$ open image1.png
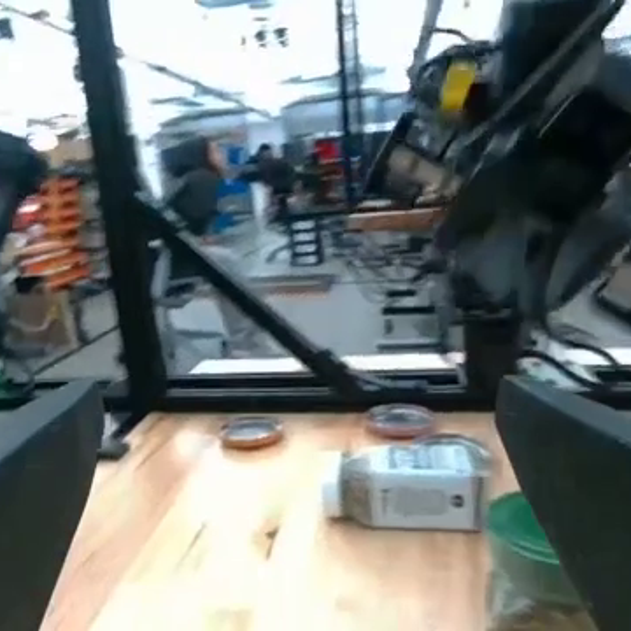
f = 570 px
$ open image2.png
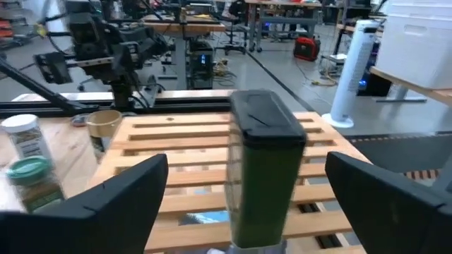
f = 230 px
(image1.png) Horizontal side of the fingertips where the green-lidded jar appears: right
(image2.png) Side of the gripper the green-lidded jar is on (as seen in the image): left
